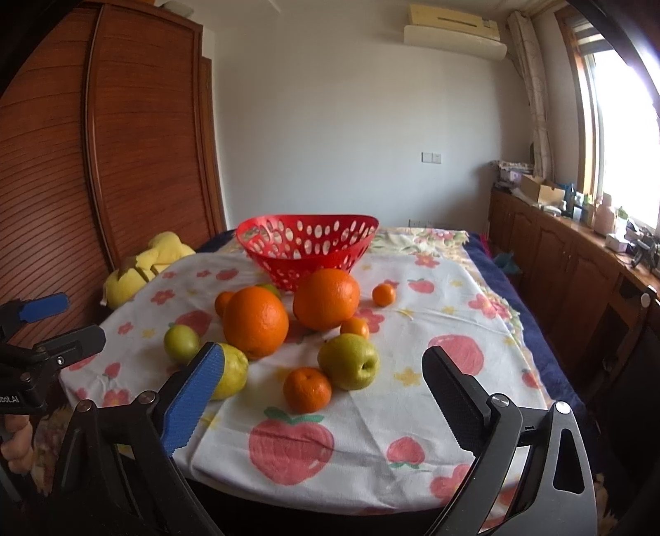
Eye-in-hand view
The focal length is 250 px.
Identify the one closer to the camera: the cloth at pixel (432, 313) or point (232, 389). point (232, 389)
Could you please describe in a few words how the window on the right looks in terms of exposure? Very bright and overexposed
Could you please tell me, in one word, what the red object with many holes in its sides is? Basket
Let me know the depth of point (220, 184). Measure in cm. 221.8 centimetres
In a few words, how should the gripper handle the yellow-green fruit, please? Grip gently to avoid bruising
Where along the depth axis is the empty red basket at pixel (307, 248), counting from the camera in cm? 53.4 centimetres
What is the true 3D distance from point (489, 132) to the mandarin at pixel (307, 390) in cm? 235.9 centimetres
